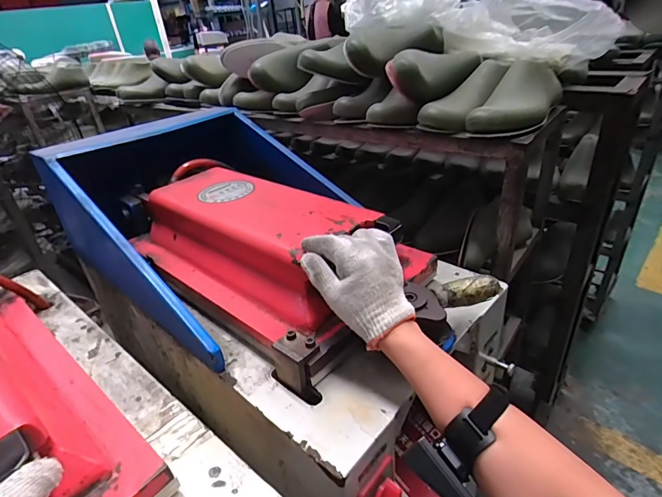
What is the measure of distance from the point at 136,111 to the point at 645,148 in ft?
5.728

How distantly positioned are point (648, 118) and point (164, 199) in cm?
145.4

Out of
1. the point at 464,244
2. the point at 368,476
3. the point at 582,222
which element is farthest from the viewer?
the point at 582,222

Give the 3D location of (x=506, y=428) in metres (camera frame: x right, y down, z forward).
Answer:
(0.158, 0.163, 0.367)

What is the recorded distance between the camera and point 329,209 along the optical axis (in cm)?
61.0

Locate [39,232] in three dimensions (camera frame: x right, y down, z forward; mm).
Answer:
(-1272, -71, 1776)

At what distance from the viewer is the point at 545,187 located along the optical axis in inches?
33.89

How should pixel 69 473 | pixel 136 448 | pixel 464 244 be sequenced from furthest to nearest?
1. pixel 464 244
2. pixel 136 448
3. pixel 69 473

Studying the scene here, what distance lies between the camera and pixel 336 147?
4.134 feet

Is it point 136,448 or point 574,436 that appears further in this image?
point 574,436

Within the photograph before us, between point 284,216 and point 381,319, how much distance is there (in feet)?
0.770

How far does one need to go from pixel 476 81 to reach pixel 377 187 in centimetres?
40.3

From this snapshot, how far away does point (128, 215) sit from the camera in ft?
2.589

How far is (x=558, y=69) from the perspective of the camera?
73.7 cm

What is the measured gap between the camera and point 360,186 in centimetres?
109.1

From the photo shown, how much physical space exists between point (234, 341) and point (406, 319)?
10.14 inches

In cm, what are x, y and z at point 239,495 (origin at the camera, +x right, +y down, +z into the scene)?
(-8.8, 23.7, 39.1)

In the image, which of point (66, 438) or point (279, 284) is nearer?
point (66, 438)

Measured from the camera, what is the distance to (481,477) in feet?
1.205

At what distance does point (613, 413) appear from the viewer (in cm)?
139.9

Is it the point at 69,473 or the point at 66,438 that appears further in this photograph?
the point at 66,438

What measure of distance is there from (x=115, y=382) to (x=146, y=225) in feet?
1.153

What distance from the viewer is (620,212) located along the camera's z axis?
1572mm
